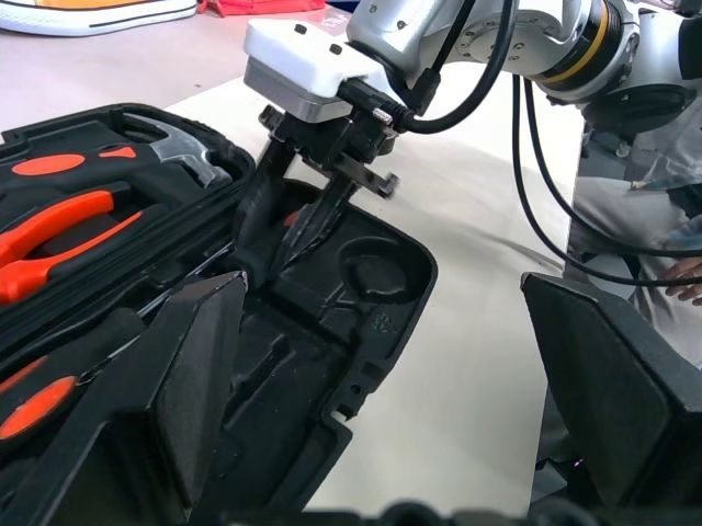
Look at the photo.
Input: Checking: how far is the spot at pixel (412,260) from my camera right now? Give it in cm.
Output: 26.3 cm
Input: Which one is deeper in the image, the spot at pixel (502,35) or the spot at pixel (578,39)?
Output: the spot at pixel (578,39)
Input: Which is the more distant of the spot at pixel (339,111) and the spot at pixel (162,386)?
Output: the spot at pixel (339,111)
